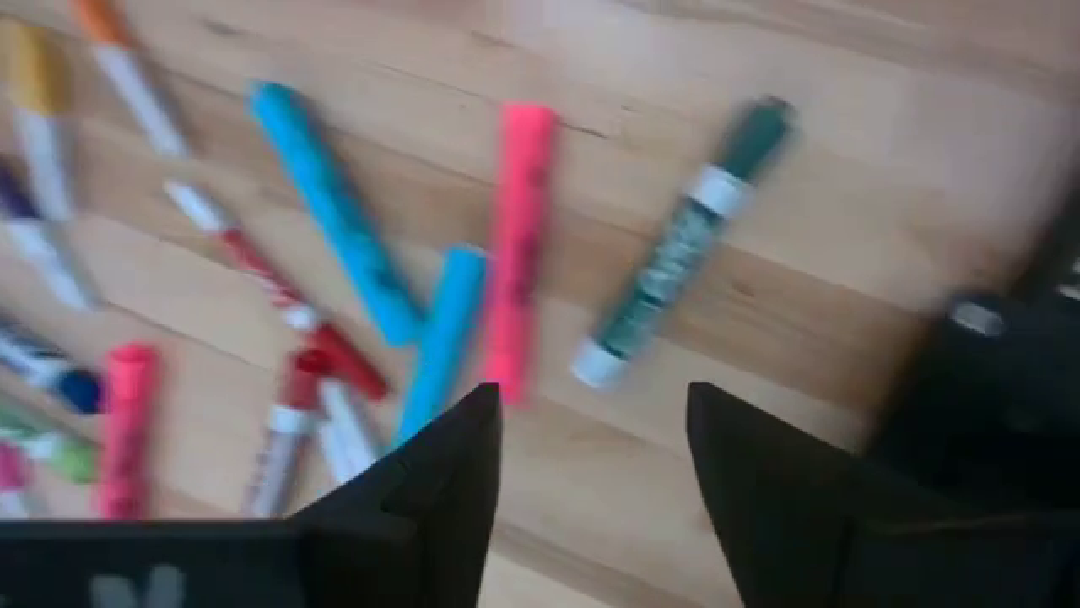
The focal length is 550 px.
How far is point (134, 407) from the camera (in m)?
0.280
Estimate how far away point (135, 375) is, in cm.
27.5
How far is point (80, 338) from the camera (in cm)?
29.4
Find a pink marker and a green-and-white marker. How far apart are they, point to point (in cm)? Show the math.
Pink marker: at (513, 237), depth ≈ 21.6 cm
Green-and-white marker: at (685, 245), depth ≈ 19.5 cm
Gap in the image plane ≈ 6.3 cm
Depth gap = 21.6 - 19.5 = 2.1 cm
Straight-line distance = sqrt(gap in the image plane^2 + depth gap^2) = sqrt(6.3^2 + 2.1^2) = 6.6 cm
